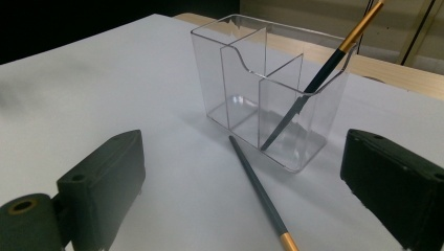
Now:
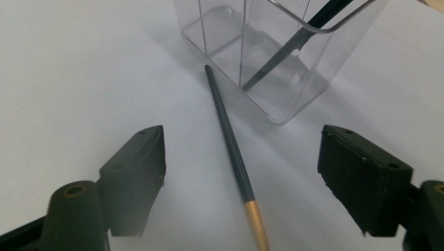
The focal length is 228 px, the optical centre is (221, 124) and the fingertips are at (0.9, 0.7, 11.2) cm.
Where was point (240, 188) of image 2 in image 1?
[273, 223]
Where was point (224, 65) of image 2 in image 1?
[244, 134]
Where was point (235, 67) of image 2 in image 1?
[253, 135]
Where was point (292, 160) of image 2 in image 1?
[312, 199]
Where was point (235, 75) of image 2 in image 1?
[254, 141]
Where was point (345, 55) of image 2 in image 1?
[330, 115]
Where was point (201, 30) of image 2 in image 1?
[225, 110]
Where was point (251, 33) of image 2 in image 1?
[264, 113]
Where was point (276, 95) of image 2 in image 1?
[288, 151]
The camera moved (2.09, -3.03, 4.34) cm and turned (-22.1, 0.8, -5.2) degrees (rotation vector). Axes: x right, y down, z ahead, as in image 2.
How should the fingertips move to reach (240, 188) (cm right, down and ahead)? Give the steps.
Same point in image 1: (273, 223)
Lens distortion: small
Without the rotation = (273, 223) rotated by (22.1, -0.8, 5.2) degrees = (261, 133)
Shift in y = 133 − 188 = -55 px
Pixels from centre = 133 − 124 = 9 px
Depth = (focal length × move down − pixels from centre × move ahead) / shift = (228 × (-3.03) − 9 × 4.34) / (-55) = (-690.84 − 39.06) / (-55) = -729.9 / (-55) = 13.3 cm
Right of the camera = (x − centre x) × depth / focal length = (240 − 221) × 13.3 / 228 = 1.1 cm
Down from the camera = (y − centre y) × depth / focal length = (188 − 124) × 13.3 / 228 = 3.7 cm
From the fingertips = (right, down, depth) − fingertips = (1.1, 3.7, 13.3) − (0.9, 0.7, 11.2) = (0.2, 3.0, 2.1) cm
Between the fingers? no
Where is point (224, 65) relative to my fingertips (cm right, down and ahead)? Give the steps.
Same point in image 1: (244, 134)
Lens distortion: small
Without the rotation = (244, 134) rotated by (22.1, -0.8, 5.2) degrees = (245, 45)
Shift in x = 245 − 224 = 21 px
Pixels from centre = 245 − 221 = 24 px
Depth = (focal length × move right − pixels from centre × move ahead) / shift = (228 × 2.09 − 24 × 4.34) / 21 = (476.52 − 104.16) / 21 = 372.36 / 21 = 17.7 cm
Right of the camera = (x − centre x) × depth / focal length = (224 − 221) × 17.7 / 228 = 0.2 cm
Down from the camera = (y − centre y) × depth / focal length = (65 − 124) × 17.7 / 228 = -4.6 cm
From the fingertips = (right, down, depth) − fingertips = (0.2, -4.6, 17.7) − (0.9, 0.7, 11.2) = (-0.7, -5.3, 6.5) cm
Between the fingers? no
